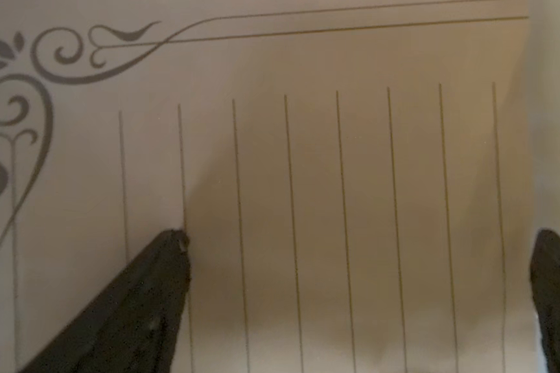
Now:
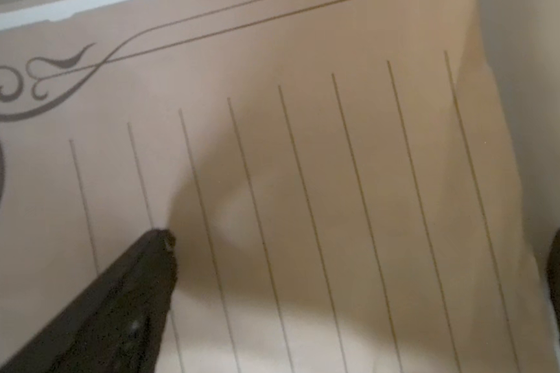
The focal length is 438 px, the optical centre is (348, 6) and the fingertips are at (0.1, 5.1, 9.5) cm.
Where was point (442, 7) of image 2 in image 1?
[497, 46]
